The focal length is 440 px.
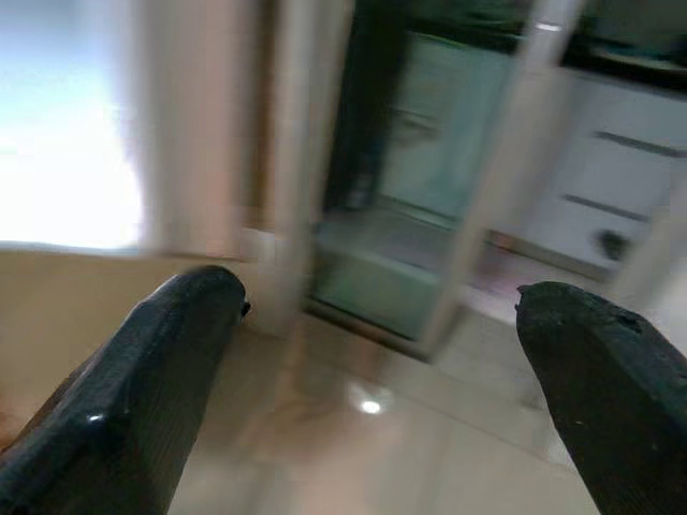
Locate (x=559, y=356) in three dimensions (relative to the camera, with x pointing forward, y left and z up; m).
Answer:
(0.086, -0.043, -0.021)

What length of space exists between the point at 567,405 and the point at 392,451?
2.925ft

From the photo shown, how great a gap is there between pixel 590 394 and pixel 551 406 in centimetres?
1.5

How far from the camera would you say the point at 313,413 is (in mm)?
921

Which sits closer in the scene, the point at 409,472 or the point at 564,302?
the point at 564,302

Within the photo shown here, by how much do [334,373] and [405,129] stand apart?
56.6 centimetres

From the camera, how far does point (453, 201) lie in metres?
0.909

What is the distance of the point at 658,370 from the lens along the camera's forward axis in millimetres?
63

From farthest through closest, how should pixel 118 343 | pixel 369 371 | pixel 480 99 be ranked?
pixel 369 371, pixel 480 99, pixel 118 343

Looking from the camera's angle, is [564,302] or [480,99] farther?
[480,99]

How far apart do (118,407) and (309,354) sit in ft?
3.302

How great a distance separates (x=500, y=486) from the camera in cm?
86.9

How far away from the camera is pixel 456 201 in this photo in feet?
2.972

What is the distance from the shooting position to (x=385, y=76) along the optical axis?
34.25 inches

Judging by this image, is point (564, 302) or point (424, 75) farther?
point (424, 75)

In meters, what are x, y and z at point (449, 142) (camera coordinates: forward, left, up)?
(0.871, -0.215, 0.223)

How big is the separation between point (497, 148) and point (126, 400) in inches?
34.22

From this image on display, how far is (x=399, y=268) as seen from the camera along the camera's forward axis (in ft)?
3.376

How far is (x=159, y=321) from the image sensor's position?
68 mm

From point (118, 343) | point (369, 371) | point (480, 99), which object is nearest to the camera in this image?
point (118, 343)

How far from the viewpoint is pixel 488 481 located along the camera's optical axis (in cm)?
87.5

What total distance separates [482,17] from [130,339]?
89.8 centimetres

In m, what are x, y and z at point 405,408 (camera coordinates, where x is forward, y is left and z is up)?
(0.968, -0.141, -0.347)
